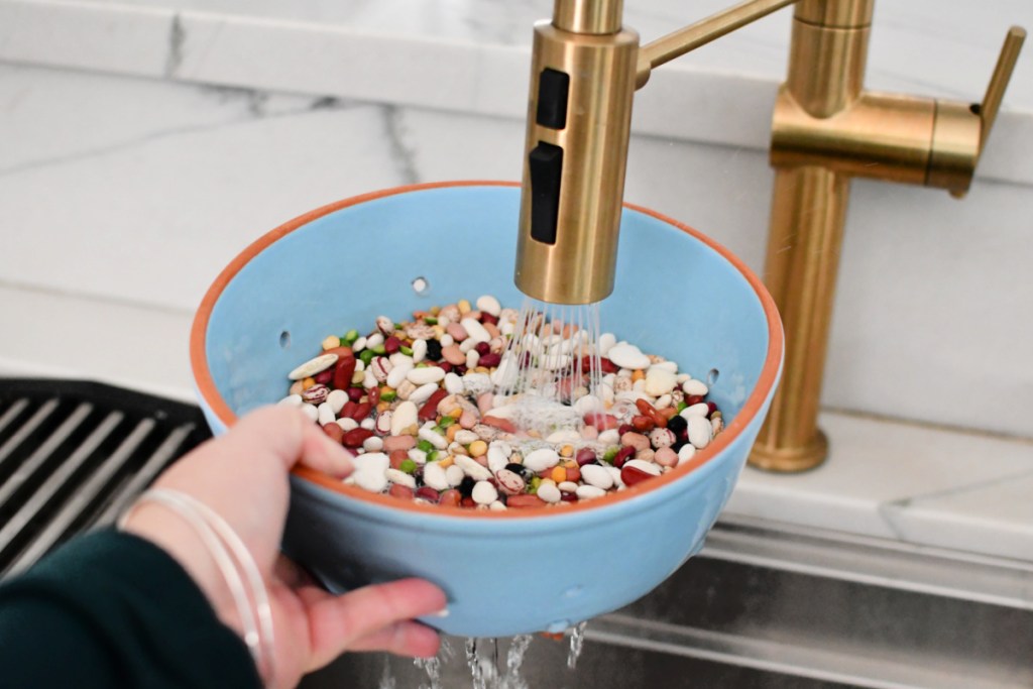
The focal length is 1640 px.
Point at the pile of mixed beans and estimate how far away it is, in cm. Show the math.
Location: (473, 426)
Edge pixels: (288, 394), (718, 432)
Size in pixels = sqrt((718 - 288)**2 + (432 - 394)**2) = 432 px
Actual size ~ 19.3 cm
Depth = focal length * actual size / size in pixels = 1640 * 19.3 / 432 = 73.3 cm
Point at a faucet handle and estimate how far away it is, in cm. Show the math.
Location: (999, 82)
Edge pixels: (980, 149), (1018, 26)
Size in pixels = sqrt((1018 - 980)**2 + (149 - 26)**2) = 129 px
Actual size ~ 5.7 cm
Depth = focal length * actual size / size in pixels = 1640 * 5.7 / 129 = 72.5 cm
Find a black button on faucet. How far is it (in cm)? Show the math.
Location: (545, 190)
Edge pixels: (545, 243), (546, 142)
Size in pixels = sqrt((546 - 545)**2 + (243 - 142)**2) = 101 px
Actual size ~ 3.7 cm
Depth = focal length * actual size / size in pixels = 1640 * 3.7 / 101 = 60.1 cm
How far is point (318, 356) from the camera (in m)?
0.75
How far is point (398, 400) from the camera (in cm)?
75.5
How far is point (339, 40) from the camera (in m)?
0.89
